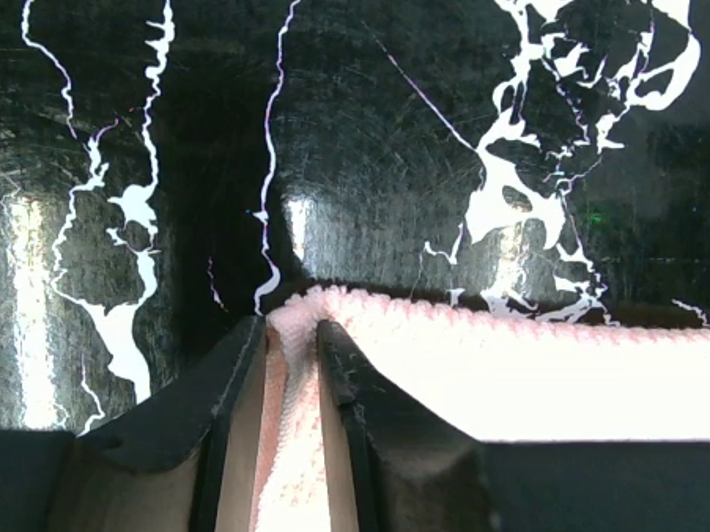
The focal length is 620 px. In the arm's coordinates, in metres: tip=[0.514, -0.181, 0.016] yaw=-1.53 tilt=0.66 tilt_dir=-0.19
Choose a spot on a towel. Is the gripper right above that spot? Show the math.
Towel: pixel (507, 380)
Spot straight below the gripper: (286, 337)
Error right in the image ≈ 0.060 m
Error up in the image ≈ -0.013 m
Image right, in the arm's axes = (cos(yaw), sin(yaw)) = (cos(-1.53), sin(-1.53)) = (0.041, -0.999)
Image up, in the arm's axes = (-sin(yaw), cos(yaw)) = (0.999, 0.041)
Move = error right × image right + error up × image up = 0.060 × (0.041, -0.999) + (-0.013) × (0.999, 0.041) = (-0.011, -0.060) m
New position = tip + move = (0.514, -0.181) + (-0.011, -0.060) = (0.503, -0.241) m
Length of the move = √((-0.011)² + (-0.060)²) = 0.061 m
Lined up (within 0.02 m)? 0.061 ≥ 0.02, so no
